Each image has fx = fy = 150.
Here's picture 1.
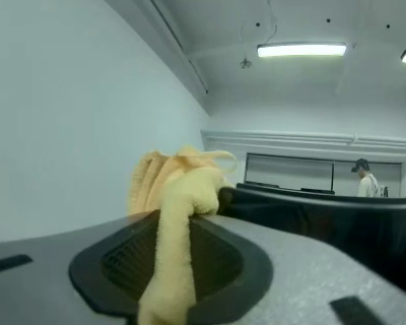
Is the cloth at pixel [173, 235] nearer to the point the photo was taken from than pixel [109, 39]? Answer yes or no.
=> yes
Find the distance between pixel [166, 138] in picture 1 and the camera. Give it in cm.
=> 195.0 cm
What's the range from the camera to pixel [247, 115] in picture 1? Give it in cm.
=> 319.2 cm
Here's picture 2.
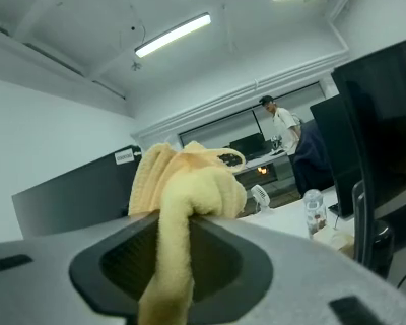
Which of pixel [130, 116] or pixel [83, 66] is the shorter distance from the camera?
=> pixel [83, 66]
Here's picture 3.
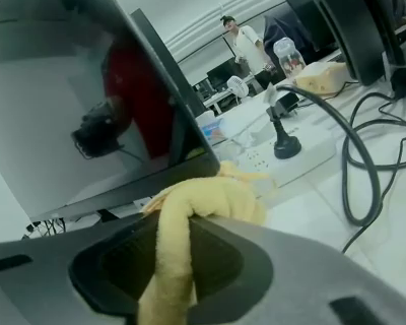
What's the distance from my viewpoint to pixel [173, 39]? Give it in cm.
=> 217.3 cm
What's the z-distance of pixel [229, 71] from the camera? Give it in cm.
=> 261.4 cm
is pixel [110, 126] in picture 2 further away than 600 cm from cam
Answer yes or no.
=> no
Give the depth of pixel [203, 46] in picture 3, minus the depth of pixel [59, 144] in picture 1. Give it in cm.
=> 196.7 cm
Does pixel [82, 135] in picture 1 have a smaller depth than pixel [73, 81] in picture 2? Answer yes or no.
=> yes
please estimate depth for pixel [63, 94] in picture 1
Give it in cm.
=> 69.3 cm
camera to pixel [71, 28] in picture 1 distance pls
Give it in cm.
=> 59.0 cm
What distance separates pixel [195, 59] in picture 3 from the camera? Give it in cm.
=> 283.6 cm
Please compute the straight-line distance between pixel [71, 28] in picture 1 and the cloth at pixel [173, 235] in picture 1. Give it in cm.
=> 144.5 cm
